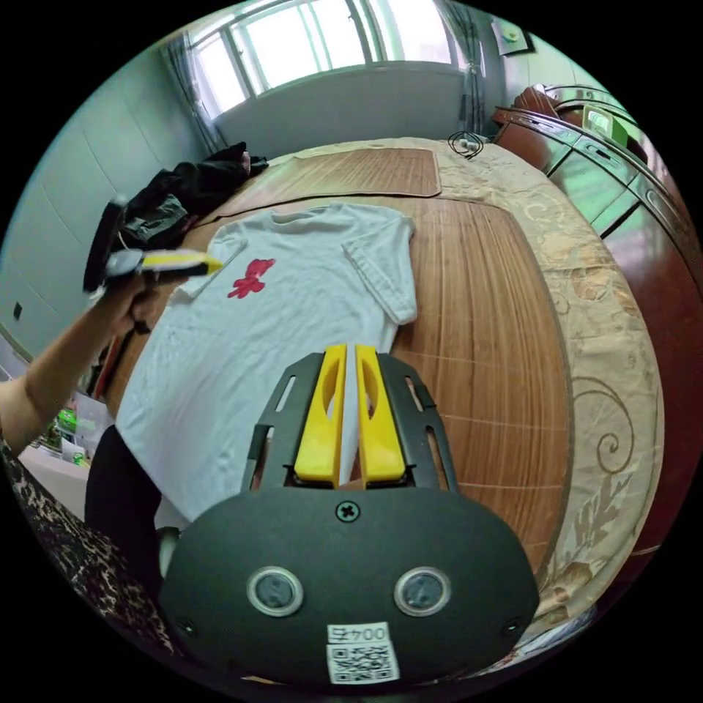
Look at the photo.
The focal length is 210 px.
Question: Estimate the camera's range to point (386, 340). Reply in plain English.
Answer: 29.2 cm.

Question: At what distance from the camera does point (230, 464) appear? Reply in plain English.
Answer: I'd estimate 24.8 cm.

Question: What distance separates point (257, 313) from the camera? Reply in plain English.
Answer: Its depth is about 36.4 cm.

